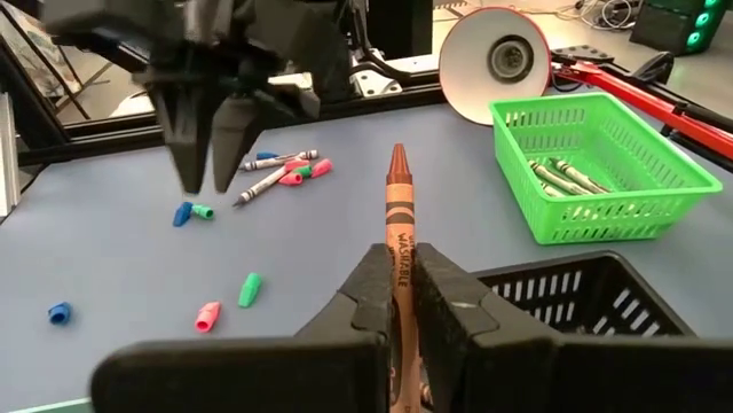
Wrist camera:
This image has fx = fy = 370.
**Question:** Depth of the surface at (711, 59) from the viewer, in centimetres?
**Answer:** 239.1

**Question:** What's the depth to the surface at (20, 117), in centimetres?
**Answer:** 42.9

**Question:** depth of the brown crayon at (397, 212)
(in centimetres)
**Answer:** 10.7

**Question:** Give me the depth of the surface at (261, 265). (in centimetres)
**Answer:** 29.8

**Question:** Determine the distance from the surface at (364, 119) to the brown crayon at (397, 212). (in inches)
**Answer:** 15.3

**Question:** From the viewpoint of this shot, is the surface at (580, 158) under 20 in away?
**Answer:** yes

